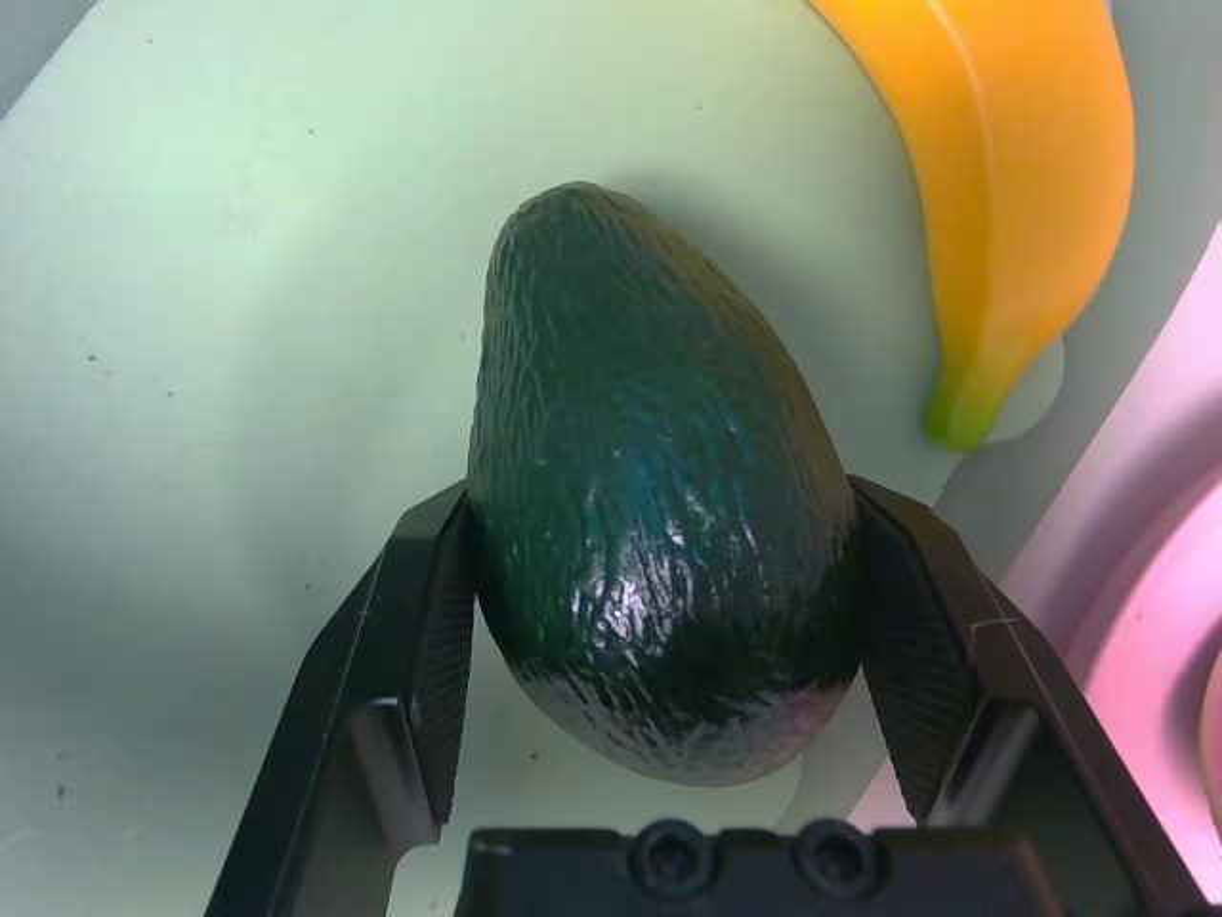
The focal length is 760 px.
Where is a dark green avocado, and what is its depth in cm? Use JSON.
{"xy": [659, 491], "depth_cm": 9.1}
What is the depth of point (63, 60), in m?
0.140
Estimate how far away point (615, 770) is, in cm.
14.8
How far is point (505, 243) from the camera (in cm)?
12.3
